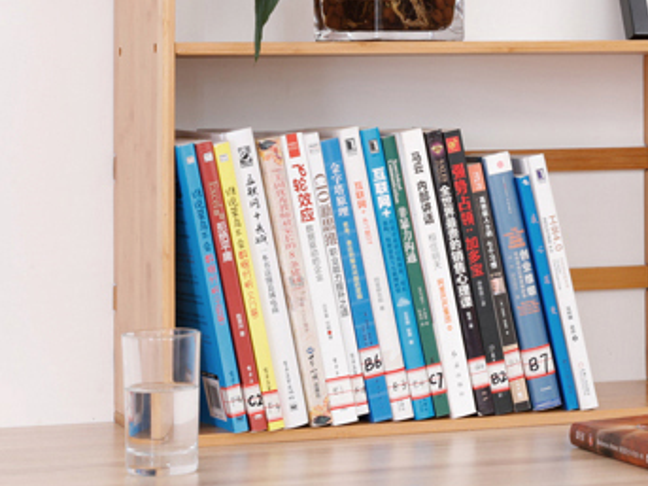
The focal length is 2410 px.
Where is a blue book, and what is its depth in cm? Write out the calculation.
Location: (397, 277)
Opposite edges: (367, 129), (424, 420)
Apparent size = √((424 - 367)² + (420 - 129)²) = 297 px
Real size ≈ 23.5 cm
Depth = focal length × real size / apparent size = 2410 × 23.5 / 297 = 190.7 cm
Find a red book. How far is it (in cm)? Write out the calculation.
Location: (229, 282)
Opposite edges: (203, 142), (259, 426)
Apparent size = √((259 - 203)² + (426 - 142)²) = 289 px
Real size ≈ 22.5 cm
Depth = focal length × real size / apparent size = 2410 × 22.5 / 289 = 187.6 cm
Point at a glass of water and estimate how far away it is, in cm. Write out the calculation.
Location: (161, 401)
Opposite edges: (159, 331), (163, 475)
Apparent size = √((163 - 159)² + (475 - 331)²) = 144 px
Real size ≈ 10.5 cm
Depth = focal length × real size / apparent size = 2410 × 10.5 / 144 = 175.7 cm
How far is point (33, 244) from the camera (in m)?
2.005
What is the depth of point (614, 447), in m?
1.790
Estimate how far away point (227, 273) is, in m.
1.874
